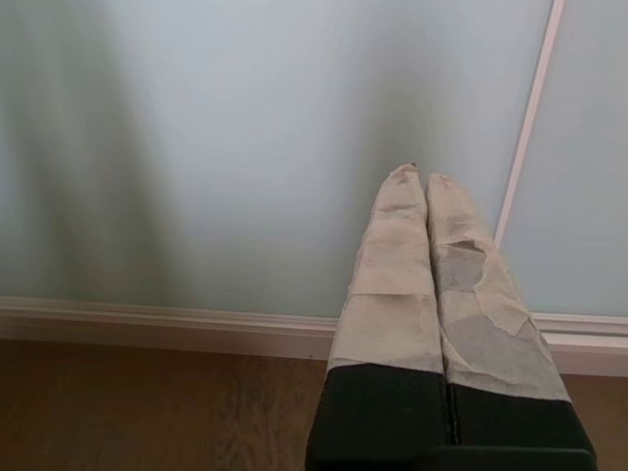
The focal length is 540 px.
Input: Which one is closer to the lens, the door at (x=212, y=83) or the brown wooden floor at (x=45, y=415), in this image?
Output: The door
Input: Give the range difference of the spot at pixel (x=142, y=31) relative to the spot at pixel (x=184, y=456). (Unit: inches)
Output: -7.0 inches
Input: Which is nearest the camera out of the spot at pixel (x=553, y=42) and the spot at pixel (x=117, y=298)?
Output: The spot at pixel (x=553, y=42)
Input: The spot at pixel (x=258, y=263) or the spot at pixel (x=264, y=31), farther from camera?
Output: The spot at pixel (x=258, y=263)
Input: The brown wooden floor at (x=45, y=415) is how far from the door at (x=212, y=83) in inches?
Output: 22.2 inches
